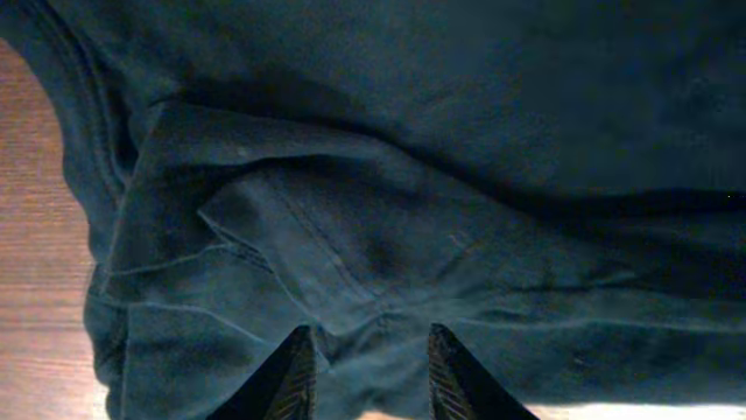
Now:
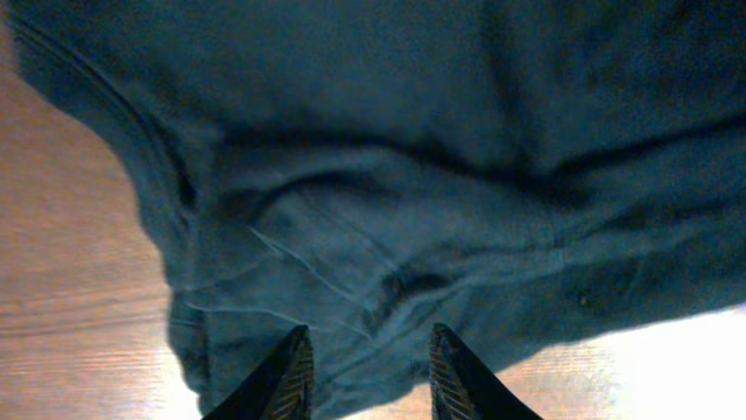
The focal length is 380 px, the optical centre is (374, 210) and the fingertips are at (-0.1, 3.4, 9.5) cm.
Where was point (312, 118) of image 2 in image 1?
[297, 90]
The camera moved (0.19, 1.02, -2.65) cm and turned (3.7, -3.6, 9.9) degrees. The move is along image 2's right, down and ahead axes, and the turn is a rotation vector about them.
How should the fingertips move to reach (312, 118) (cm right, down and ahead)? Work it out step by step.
Same point in image 1: (297, 90)
Lens distortion: small
Without the rotation = (297, 90) rotated by (-3.7, 3.6, -9.9) degrees = (306, 130)
Shift in y = 130 - 118 = 12 px
Pixels from centre = 130 - 210 = -80 px
Depth = (focal length × move down - pixels from centre × move ahead) / shift = (380 × 1.02 - (-80) × (-2.65)) / 12 = (387.6 - 212) / 12 = 175.6 / 12 = 14.6 cm
Right of the camera = (x - centre x) × depth / focal length = (312 - 374) × 14.6 / 380 = -2.4 cm
Down from the camera = (y - centre y) × depth / focal length = (118 - 210) × 14.6 / 380 = -3.5 cm
Offset = (right, down, depth) - fingertips = (-2.4, -3.5, 14.6) - (-0.1, 3.4, 9.5) = (-2.3, -6.9, 5.1) cm
Between the fingers? no
